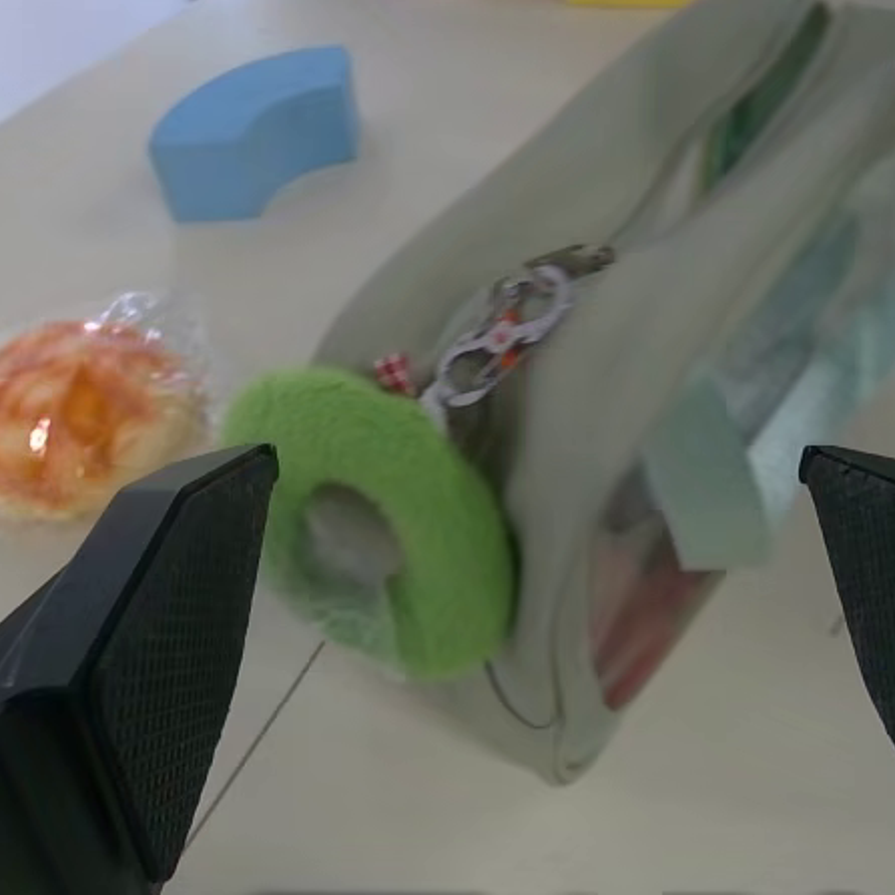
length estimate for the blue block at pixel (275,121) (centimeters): 12
